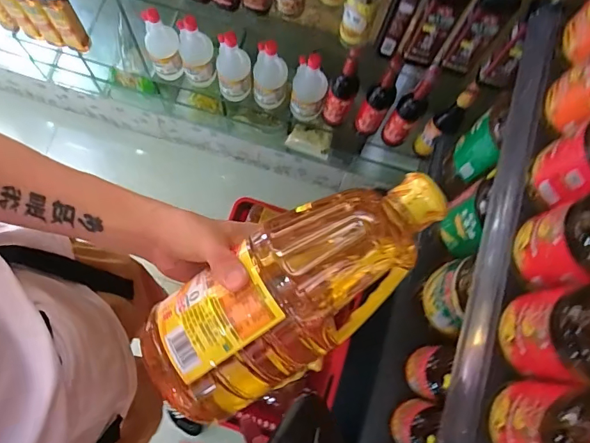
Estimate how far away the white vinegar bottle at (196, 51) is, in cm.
114.7
